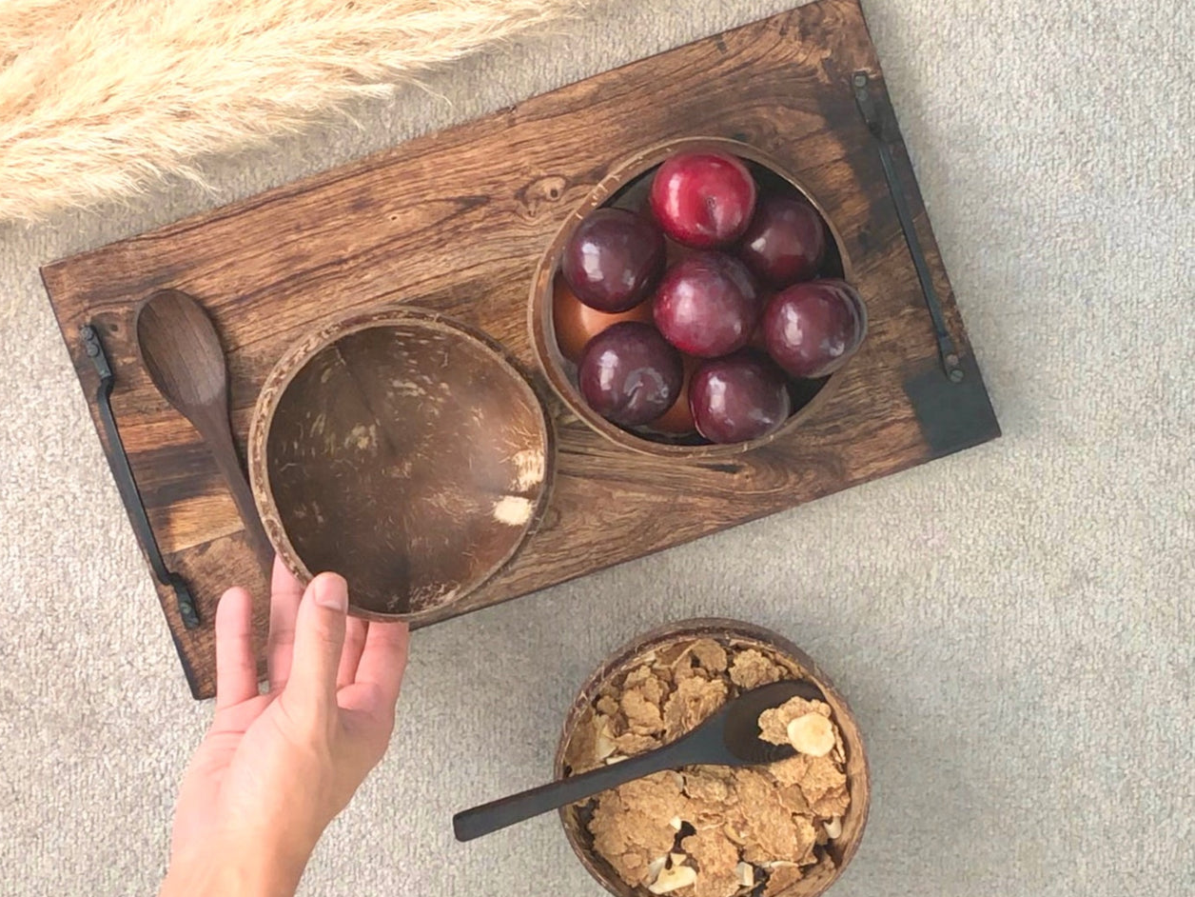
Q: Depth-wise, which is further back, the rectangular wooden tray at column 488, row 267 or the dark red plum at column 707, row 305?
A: rectangular wooden tray
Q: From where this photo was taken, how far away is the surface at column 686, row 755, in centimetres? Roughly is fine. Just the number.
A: 72
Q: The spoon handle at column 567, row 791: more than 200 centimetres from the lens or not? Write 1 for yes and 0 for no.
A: 0
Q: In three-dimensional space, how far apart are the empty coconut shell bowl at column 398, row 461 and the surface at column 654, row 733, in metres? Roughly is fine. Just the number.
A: 0.18
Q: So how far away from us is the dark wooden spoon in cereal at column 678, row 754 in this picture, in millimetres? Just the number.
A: 714
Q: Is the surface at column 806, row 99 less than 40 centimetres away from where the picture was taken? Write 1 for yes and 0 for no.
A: 0
